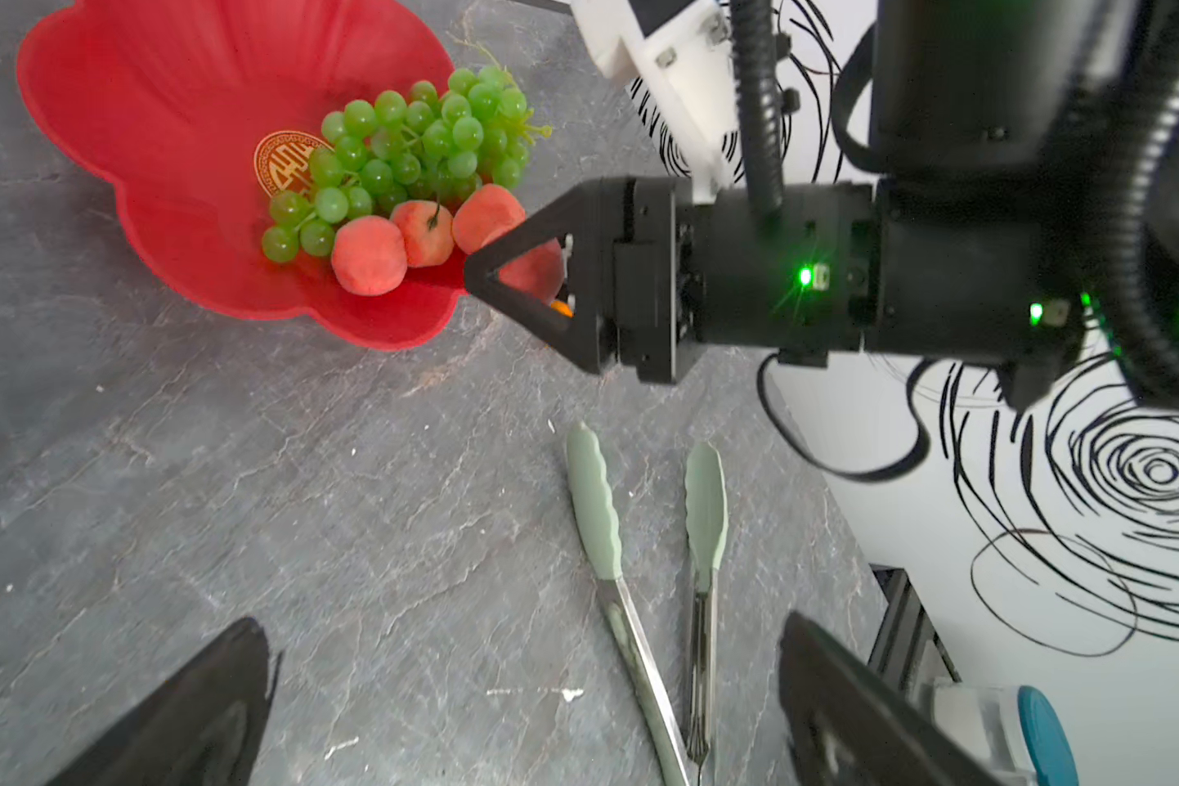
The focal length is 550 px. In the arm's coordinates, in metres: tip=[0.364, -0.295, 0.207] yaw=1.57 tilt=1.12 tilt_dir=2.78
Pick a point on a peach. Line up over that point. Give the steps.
Peach: at (370, 247)
Going straight down, the gripper lands at: (242, 668)
Error right in the image ≈ 0.010 m
Error up in the image ≈ 0.186 m
Image right, in the arm's axes = (cos(yaw), sin(yaw)) = (cos(1.57), sin(1.57)) = (0.001, 1.000)
Image up, in the arm's axes = (-sin(yaw), cos(yaw)) = (-1.000, 0.001)
Move = error right × image right + error up × image up = 0.010 × (0.001, 1.000) + 0.186 × (-1.000, 0.001) = (-0.186, 0.010) m
New position = tip + move = (0.364, -0.295) + (-0.186, 0.010) = (0.178, -0.285) m
Length of the move = √((-0.186)² + 0.010²) = 0.186 m
Lined up before the move (within 0.02 m)? 0.186 ≥ 0.02, so no
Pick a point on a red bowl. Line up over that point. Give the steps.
Red bowl: at (196, 63)
Going straight down, the gripper lands at: (242, 668)
Error right in the image ≈ -0.096 m
Error up in the image ≈ 0.278 m
Image right, in the arm's axes = (cos(yaw), sin(yaw)) = (cos(1.57), sin(1.57)) = (0.001, 1.000)
Image up, in the arm's axes = (-sin(yaw), cos(yaw)) = (-1.000, 0.001)
Move = error right × image right + error up × image up = -0.096 × (0.001, 1.000) + 0.278 × (-1.000, 0.001) = (-0.278, -0.096) m
New position = tip + move = (0.364, -0.295) + (-0.278, -0.096) = (0.086, -0.391) m
Length of the move = √((-0.278)² + (-0.096)²) = 0.294 m
Lined up before the move (within 0.02 m)? 0.294 ≥ 0.02, so no
